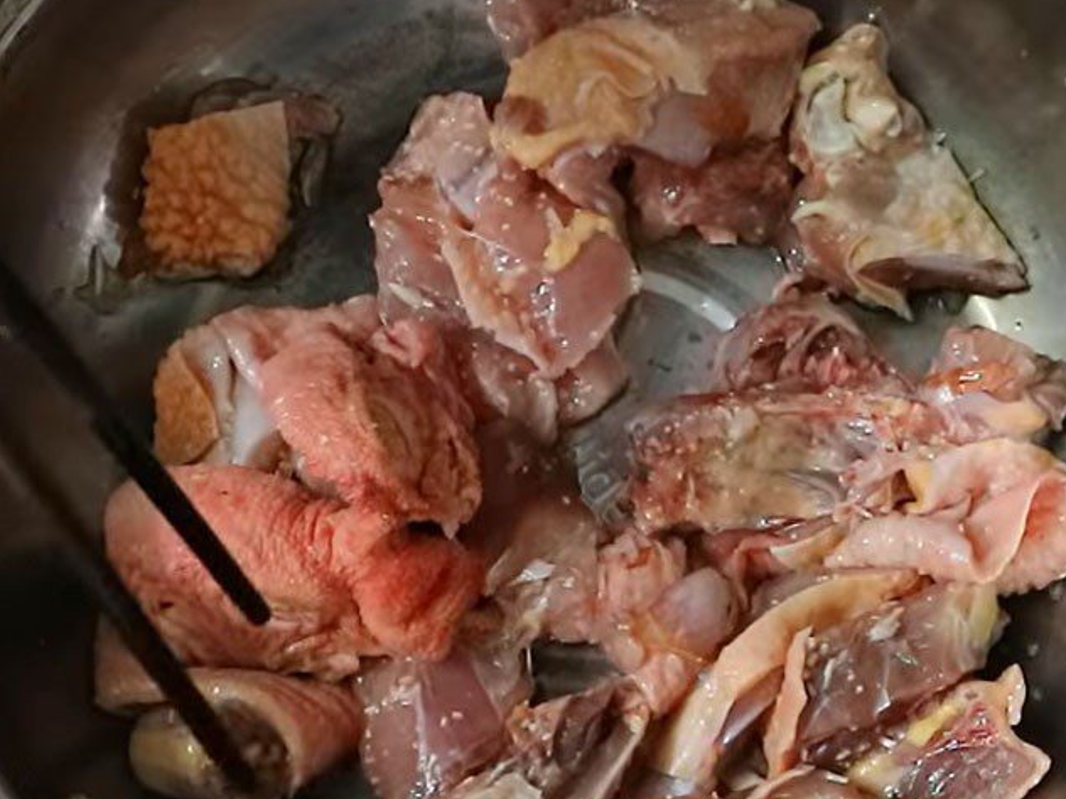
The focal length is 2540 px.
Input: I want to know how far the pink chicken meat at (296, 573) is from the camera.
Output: 55 centimeters
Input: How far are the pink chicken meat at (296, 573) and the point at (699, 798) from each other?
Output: 10 centimeters
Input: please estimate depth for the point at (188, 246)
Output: 59 centimeters
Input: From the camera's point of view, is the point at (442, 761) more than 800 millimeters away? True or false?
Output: false
